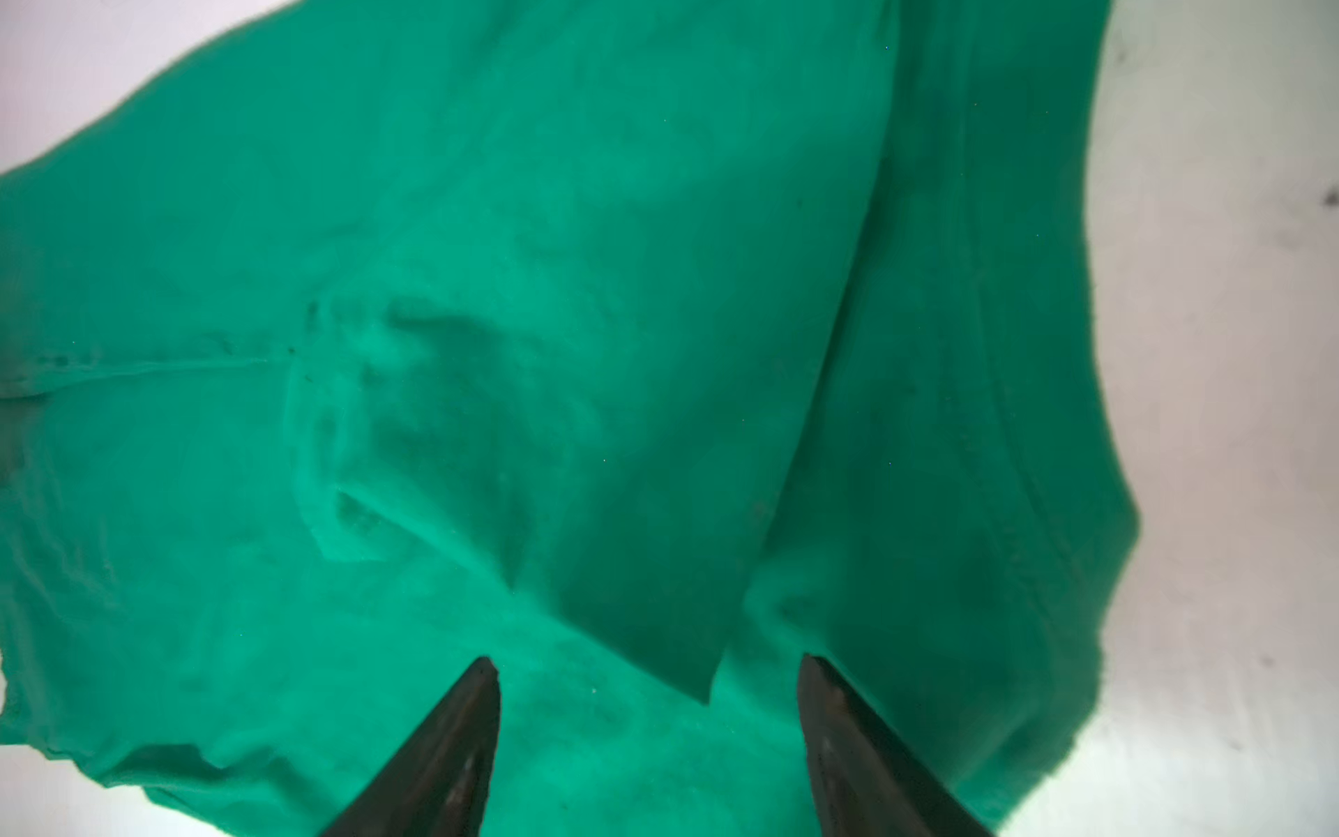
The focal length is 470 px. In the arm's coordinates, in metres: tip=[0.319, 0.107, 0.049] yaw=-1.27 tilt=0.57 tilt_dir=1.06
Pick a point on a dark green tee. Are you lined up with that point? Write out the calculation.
Dark green tee: pixel (551, 335)
Where the gripper would land: (689, 612)
Gap right in the image ≈ -0.039 m
Gap up in the image ≈ 0.069 m
Image right, in the arm's axes = (cos(yaw), sin(yaw)) = (cos(-1.27), sin(-1.27)) = (0.296, -0.955)
Image up, in the arm's axes = (-sin(yaw), cos(yaw)) = (0.955, 0.296)
Move = gap right * image right + gap up * image up = -0.039 * (0.296, -0.955) + 0.069 * (0.955, 0.296) = (0.054, 0.058) m
Goal = tip + move = (0.319, 0.107) + (0.054, 0.058) = (0.373, 0.165) m
Length of the move = sqrt(0.054^2 + 0.058^2) = 0.079 m
Lined up (within 0.02 m)? 0.079 >= 0.02, so no
